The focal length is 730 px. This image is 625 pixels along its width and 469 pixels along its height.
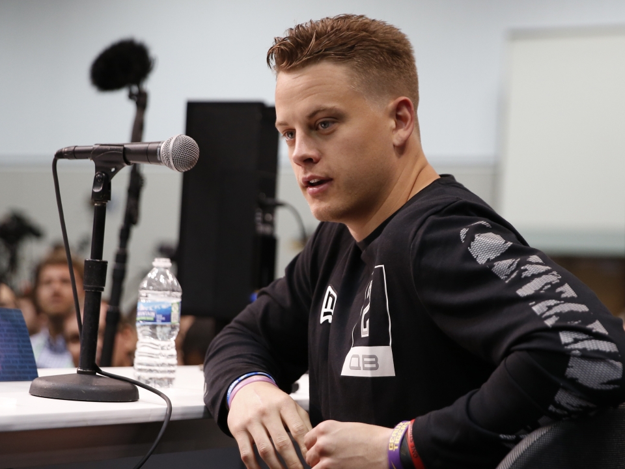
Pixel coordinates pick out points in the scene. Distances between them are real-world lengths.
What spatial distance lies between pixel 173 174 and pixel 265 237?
2649 mm

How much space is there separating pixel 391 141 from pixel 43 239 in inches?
155

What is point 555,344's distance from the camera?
752 mm

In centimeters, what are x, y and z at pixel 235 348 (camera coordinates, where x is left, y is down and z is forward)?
(13, 19, 120)

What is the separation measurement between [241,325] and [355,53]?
1.68 ft

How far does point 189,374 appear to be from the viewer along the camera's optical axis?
154 centimetres

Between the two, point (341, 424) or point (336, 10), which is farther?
point (336, 10)

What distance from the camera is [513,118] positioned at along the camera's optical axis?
12.7 feet

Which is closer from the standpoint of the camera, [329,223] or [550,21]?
[329,223]

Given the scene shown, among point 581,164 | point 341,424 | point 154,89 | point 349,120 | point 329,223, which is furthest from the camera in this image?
point 154,89

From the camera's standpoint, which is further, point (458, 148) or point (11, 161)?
point (11, 161)

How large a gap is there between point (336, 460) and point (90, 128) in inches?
166

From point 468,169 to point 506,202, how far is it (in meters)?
0.30

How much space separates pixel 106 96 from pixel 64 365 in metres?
2.04

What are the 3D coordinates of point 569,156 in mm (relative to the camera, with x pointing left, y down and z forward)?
(-1338, -408, 3819)

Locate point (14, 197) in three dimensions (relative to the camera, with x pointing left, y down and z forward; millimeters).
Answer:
(1955, -246, 4728)

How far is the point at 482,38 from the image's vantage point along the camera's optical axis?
407 cm

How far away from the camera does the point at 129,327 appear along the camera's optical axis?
11.4 ft

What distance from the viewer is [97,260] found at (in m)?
1.09

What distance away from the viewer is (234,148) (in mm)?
1770

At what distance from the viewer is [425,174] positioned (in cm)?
112

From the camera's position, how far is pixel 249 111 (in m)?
1.76

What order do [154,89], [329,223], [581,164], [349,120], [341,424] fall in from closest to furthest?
[341,424], [349,120], [329,223], [581,164], [154,89]
